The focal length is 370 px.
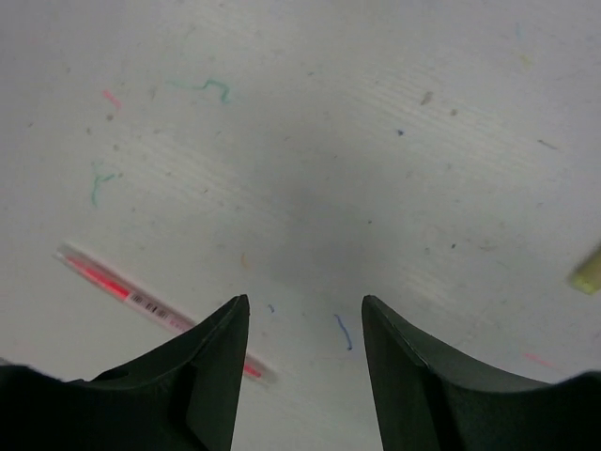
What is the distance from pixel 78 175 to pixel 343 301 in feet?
0.563

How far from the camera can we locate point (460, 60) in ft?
0.578

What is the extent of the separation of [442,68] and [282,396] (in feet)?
0.684

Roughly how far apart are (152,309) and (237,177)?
3.99 inches

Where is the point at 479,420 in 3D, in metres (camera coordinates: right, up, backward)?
(0.025, -0.028, -0.054)

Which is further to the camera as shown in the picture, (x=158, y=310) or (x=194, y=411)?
(x=158, y=310)

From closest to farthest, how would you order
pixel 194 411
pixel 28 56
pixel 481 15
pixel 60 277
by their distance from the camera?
pixel 194 411 → pixel 481 15 → pixel 28 56 → pixel 60 277

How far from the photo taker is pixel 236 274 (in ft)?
0.713

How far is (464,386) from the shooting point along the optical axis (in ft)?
0.199

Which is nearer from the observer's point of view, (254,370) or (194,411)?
(194,411)

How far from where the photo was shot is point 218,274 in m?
0.219

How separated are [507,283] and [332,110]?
0.131 m

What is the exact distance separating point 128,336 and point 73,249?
0.212ft

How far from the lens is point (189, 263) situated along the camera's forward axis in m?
0.219

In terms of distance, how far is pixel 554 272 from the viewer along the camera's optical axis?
0.193 metres

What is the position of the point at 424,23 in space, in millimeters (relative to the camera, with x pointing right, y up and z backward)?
(56, 99, -174)

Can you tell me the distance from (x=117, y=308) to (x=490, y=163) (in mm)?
234

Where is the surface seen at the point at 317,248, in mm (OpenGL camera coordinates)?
(5, -9, -207)

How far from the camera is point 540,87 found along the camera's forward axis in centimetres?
17.4

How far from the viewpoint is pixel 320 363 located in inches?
8.81

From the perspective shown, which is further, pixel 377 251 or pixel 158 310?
pixel 158 310

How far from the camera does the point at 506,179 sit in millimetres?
186

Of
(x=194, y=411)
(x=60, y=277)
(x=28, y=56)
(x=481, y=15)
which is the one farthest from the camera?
(x=60, y=277)
